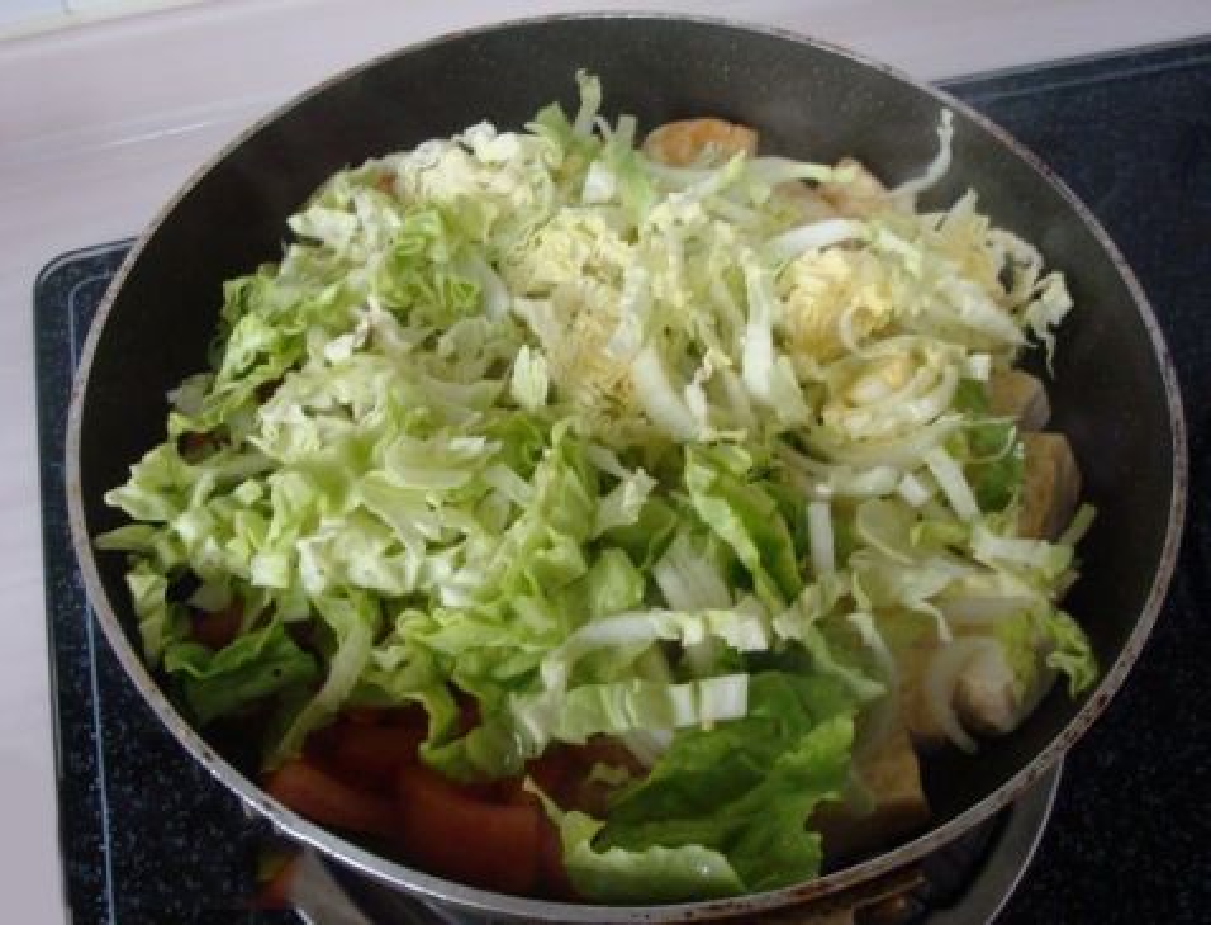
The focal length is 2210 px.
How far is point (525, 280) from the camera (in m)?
0.579
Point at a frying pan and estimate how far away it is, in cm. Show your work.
Location: (654, 84)
Edges: (130, 259), (1179, 434)
Apparent span = √((1179 − 130)² + (434 − 259)²) = 1063 px
Actual span ≈ 28.8 cm
Distance = focal length × actual span ÷ apparent span = 2210 × 28.8 ÷ 1063 = 59.9 cm
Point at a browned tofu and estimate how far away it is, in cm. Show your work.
Location: (887, 802)
Edges: (837, 852), (915, 753)
Apparent span = √((915 − 837)² + (852 − 753)²) = 126 px
Actual span ≈ 3.0 cm
Distance = focal length × actual span ÷ apparent span = 2210 × 3.0 ÷ 126 = 52.6 cm
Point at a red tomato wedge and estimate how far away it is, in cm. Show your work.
Location: (467, 832)
Edges: (396, 791), (538, 870)
Apparent span = √((538 − 396)² + (870 − 791)²) = 162 px
Actual span ≈ 3.8 cm
Distance = focal length × actual span ÷ apparent span = 2210 × 3.8 ÷ 162 = 51.8 cm
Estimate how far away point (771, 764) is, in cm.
50.7
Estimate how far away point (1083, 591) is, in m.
0.569
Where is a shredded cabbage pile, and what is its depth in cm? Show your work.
Location: (606, 480)
Edges: (112, 495), (1085, 518)
Apparent span = √((1085 − 112)² + (518 − 495)²) = 973 px
Actual span ≈ 23.9 cm
Distance = focal length × actual span ÷ apparent span = 2210 × 23.9 ÷ 973 = 54.3 cm
